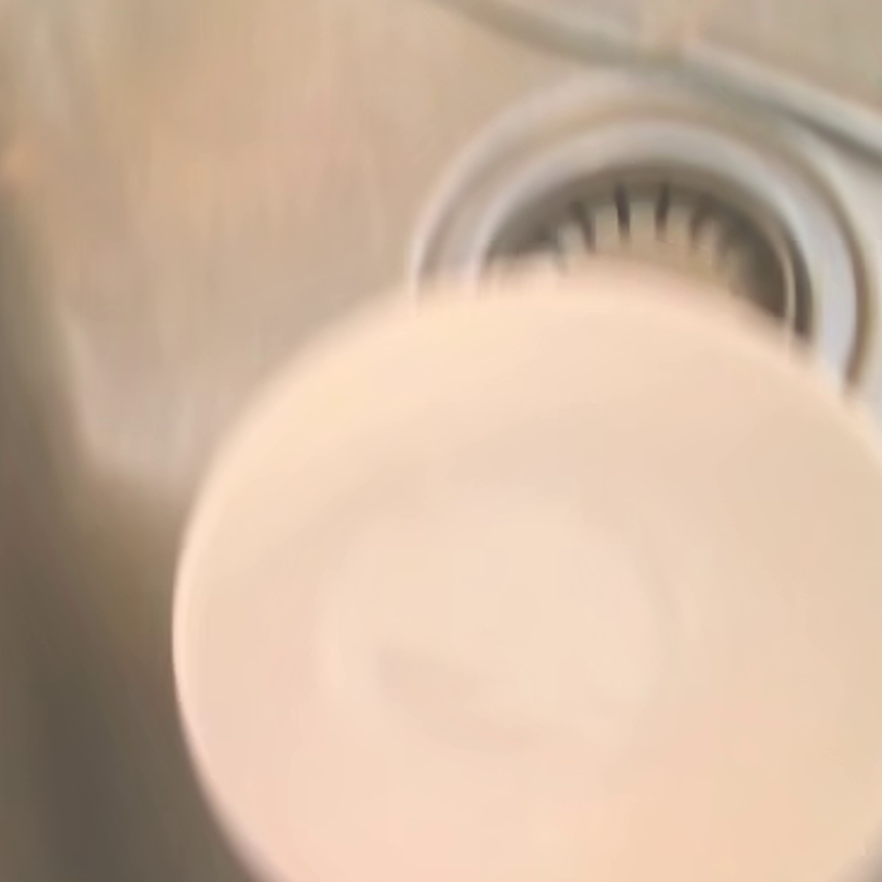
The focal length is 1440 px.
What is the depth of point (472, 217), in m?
0.38
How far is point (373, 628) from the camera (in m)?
0.31
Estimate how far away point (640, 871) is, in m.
0.30
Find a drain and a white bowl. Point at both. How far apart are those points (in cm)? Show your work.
Drain: pixel (616, 167), depth ≈ 38.2 cm
White bowl: pixel (563, 630), depth ≈ 30.7 cm
Gap across the image ≈ 12.0 cm
Depth gap = 38.2 - 30.7 = 7.5 cm
Total distance = √(gap across the image² + depth gap²) = √(12.0² + 7.5²) = 14.2 cm
